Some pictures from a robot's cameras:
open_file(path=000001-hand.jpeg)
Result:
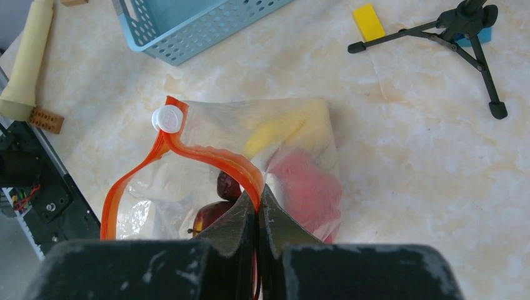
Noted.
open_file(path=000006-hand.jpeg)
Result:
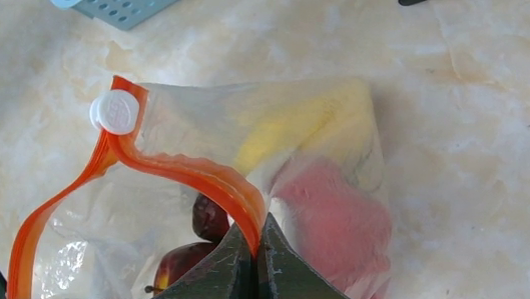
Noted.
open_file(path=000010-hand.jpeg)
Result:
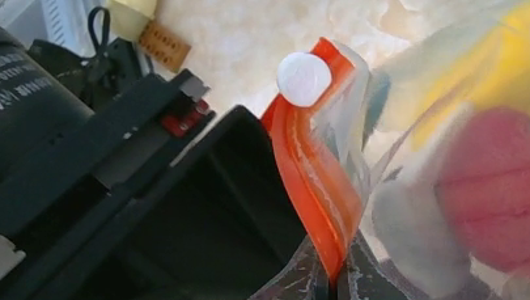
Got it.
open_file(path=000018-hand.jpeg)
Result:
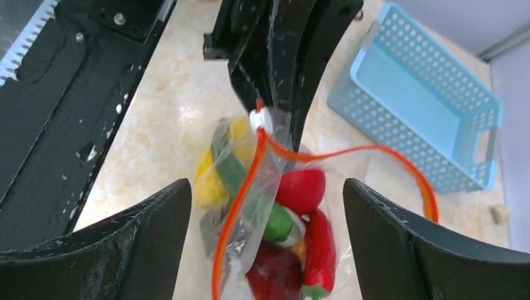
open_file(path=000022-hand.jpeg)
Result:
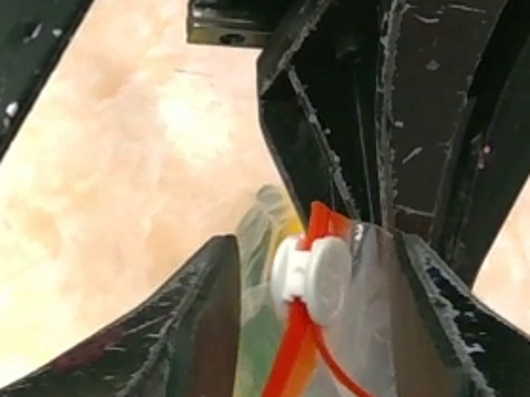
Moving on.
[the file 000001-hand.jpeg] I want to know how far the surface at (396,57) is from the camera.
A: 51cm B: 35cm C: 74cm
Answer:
B
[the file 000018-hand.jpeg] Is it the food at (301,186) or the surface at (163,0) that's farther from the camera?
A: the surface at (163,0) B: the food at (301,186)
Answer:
A
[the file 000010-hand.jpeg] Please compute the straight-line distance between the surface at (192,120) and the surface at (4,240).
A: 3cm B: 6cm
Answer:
B
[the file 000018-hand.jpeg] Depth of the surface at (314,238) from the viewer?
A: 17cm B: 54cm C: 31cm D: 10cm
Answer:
C
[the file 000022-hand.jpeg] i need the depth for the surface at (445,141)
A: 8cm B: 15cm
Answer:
B
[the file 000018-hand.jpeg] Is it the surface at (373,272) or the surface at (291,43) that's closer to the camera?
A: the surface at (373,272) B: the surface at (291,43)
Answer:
A
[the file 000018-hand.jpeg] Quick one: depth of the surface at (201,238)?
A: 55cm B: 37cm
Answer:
B
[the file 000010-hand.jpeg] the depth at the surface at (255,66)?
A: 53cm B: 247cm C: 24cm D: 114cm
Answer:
A
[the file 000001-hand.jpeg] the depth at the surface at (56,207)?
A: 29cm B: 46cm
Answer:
B
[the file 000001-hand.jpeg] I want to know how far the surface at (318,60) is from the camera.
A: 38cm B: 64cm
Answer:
A
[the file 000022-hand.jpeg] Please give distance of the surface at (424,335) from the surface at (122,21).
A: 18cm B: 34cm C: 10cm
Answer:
B
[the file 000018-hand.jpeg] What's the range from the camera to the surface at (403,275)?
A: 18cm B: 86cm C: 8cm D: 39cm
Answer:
C
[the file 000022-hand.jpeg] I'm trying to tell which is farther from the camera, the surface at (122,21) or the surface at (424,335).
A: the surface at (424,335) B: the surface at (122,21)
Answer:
B
